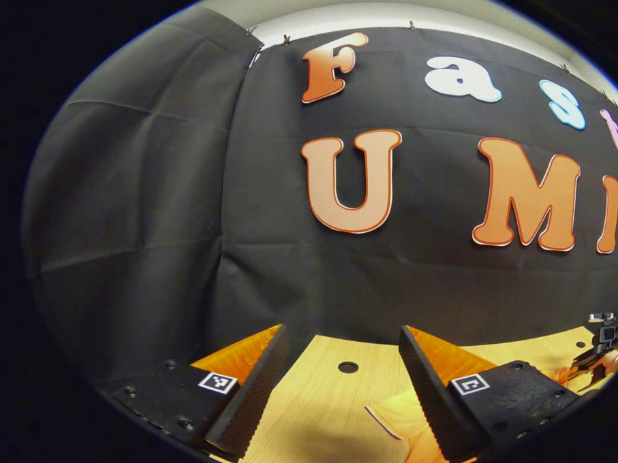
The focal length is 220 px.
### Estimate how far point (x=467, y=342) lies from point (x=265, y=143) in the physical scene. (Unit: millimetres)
Roughly 983 millimetres in a straight line.

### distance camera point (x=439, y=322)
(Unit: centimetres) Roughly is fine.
It's roughly 50 centimetres from the lens.

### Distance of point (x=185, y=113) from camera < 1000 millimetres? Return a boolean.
true

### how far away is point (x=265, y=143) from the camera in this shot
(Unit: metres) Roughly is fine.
About 0.66 metres.

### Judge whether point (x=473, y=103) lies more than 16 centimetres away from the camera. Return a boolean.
true

